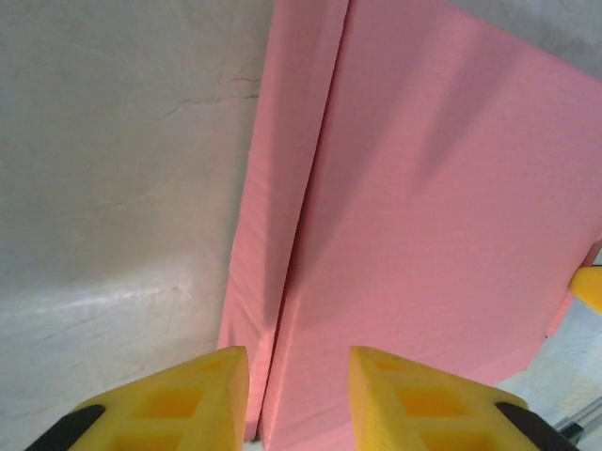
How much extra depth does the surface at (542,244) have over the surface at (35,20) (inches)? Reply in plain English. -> Depth-wise, the surface at (542,244) exceeds the surface at (35,20) by 3.9 inches.
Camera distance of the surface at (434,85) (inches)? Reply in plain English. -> The photo places the surface at (434,85) at a depth of 4.3 inches.
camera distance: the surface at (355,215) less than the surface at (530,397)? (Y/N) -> Y
